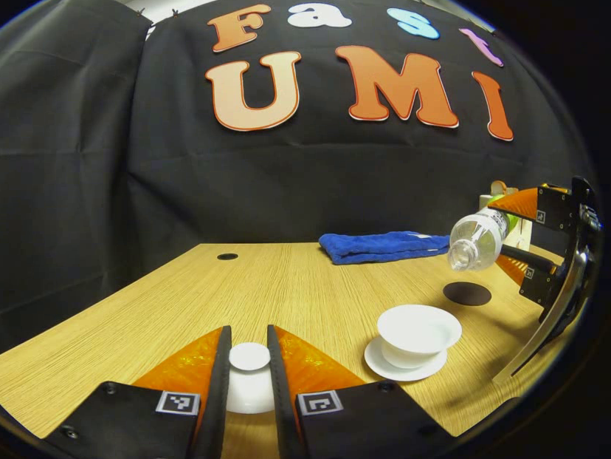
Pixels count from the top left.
Between the surface at [344, 355] and the surface at [260, 68], the object deeper in the scene is the surface at [260, 68].
Between the surface at [149, 352] and the surface at [257, 277], the object deeper in the scene is the surface at [257, 277].
Between the surface at [121, 89] and the surface at [361, 327], the object deeper in the scene is the surface at [121, 89].
From the lens, the surface at [422, 298] is about 37cm away.
The vector from the surface at [149, 352] to the surface at [121, 89] has a length of 92cm.
